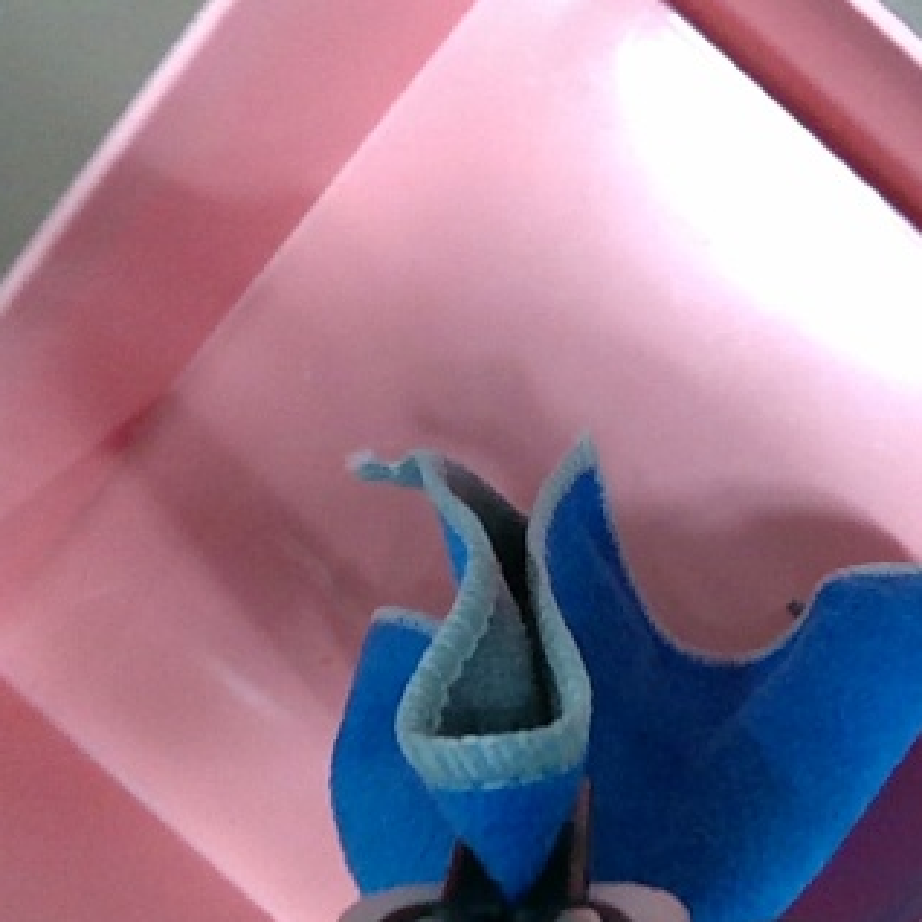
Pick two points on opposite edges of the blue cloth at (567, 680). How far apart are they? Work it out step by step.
Actual size ≈ 10.2 cm
Edge pixels: (365, 646), (911, 740)
Size in the image = √((911 - 365)² + (740 - 646)²) = 554 px
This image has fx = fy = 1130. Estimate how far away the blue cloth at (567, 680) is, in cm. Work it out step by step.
Distance from the camera = focal length × actual size / size in the image = 1130 × 10.2 / 554 = 20.8 cm
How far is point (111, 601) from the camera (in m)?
0.355
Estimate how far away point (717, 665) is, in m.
0.232
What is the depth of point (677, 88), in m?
0.312
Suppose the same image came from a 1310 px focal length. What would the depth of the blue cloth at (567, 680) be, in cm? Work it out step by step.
Distance from the camera = focal length × actual size / size in the image = 1310 × 10.2 / 554 = 24.1 cm
